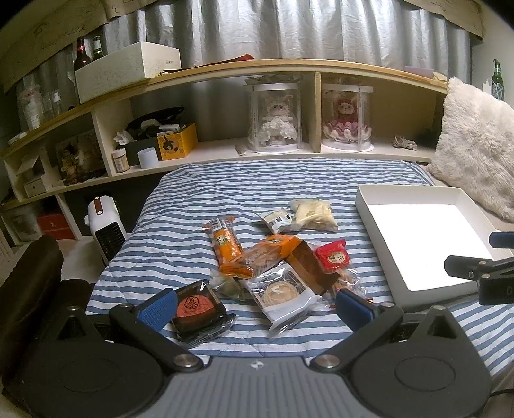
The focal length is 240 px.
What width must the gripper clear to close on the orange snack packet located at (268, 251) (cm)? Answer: Around 4.2 centimetres across.
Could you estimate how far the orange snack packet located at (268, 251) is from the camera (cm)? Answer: Looks like 34.8 centimetres.
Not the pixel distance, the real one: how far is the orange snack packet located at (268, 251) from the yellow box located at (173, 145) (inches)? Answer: About 23.0 inches apart.
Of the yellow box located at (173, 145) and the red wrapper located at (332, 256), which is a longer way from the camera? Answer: I think the yellow box.
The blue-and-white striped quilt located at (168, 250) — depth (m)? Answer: The depth is 0.402 metres.
